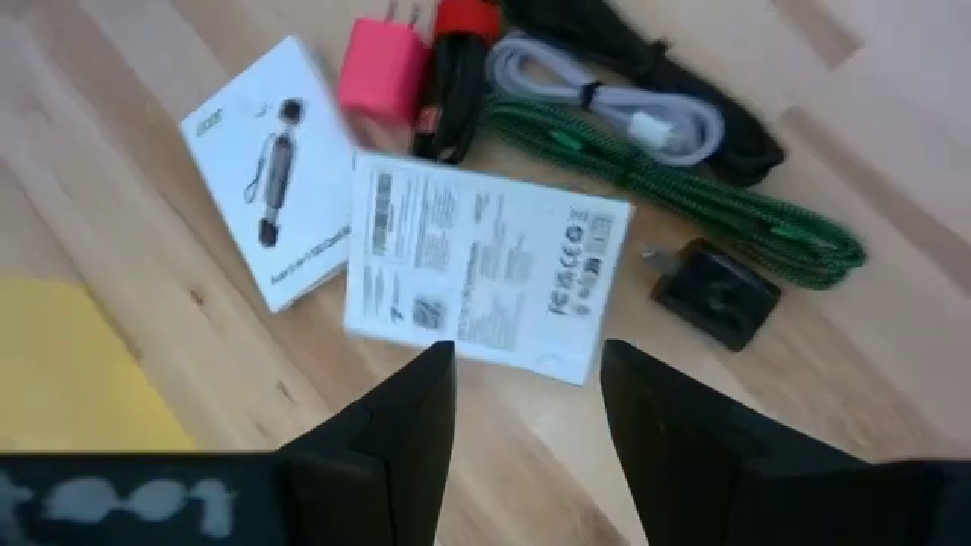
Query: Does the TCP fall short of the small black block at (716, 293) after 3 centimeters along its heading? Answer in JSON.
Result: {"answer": true}
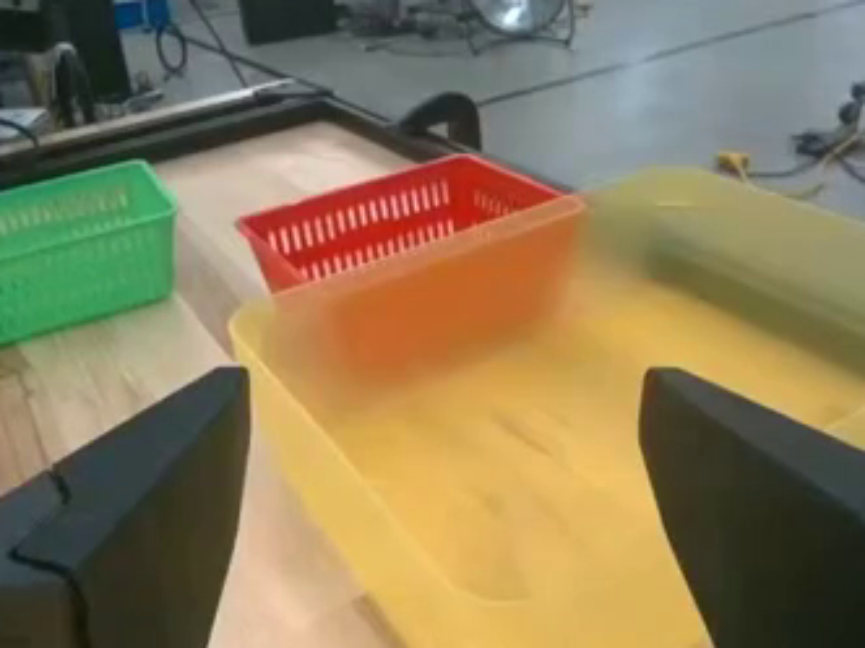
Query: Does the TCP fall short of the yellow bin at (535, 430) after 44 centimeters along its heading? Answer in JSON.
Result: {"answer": false}
